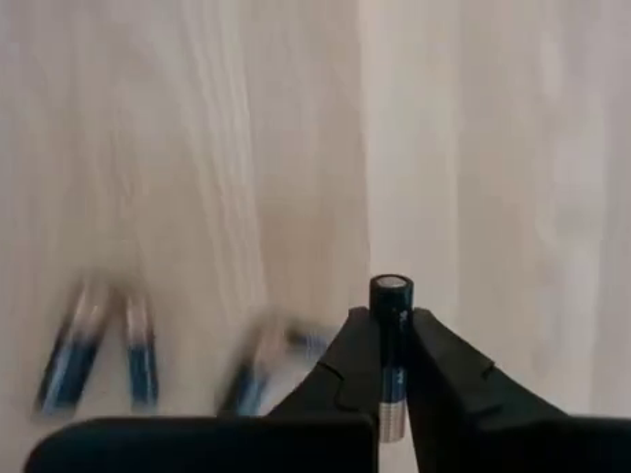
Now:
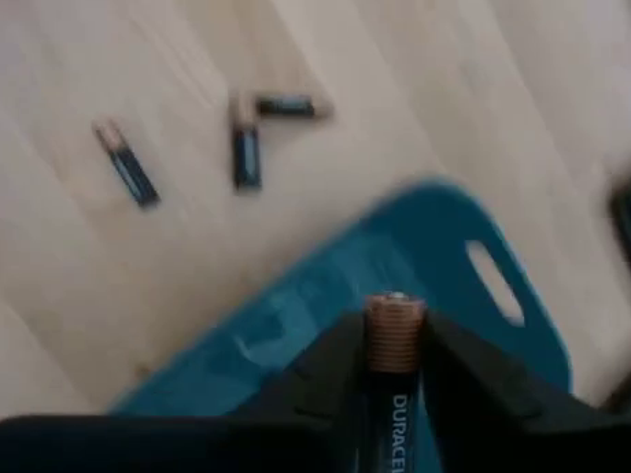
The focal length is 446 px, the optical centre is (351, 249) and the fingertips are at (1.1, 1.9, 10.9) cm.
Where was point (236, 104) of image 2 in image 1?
[263, 329]
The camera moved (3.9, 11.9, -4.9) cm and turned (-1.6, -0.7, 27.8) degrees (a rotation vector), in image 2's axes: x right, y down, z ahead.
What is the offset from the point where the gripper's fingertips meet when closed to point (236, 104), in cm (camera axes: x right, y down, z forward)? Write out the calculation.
In image 1: (263, 329)
Lens distortion: small
With the camera's turn undone = (263, 329) rotated by (1.6, 0.7, -27.8) degrees = (313, 347)
Parallax in y = 347 - 104 = 243 px
Pixels from centre = 347 - 249 = 98 px
Depth = (focal length * move down - pixels from centre * move ahead) / parallax = (446 * 11.9 - 98 * (-4.9)) / 243 = (5307.4 - (-480.2)) / 243 = 5787.6 / 243 = 23.8 cm
Right of the camera = (x - centre x) * depth / focal length = (236 - 351) * 23.8 / 446 = -6.1 cm
Down from the camera = (y - centre y) * depth / focal length = (104 - 249) * 23.8 / 446 = -7.7 cm
Offset = (right, down, depth) - fingertips = (-6.1, -7.7, 23.8) - (1.1, 1.9, 10.9) = (-7.2, -9.6, 12.9) cm
Between the fingers? no
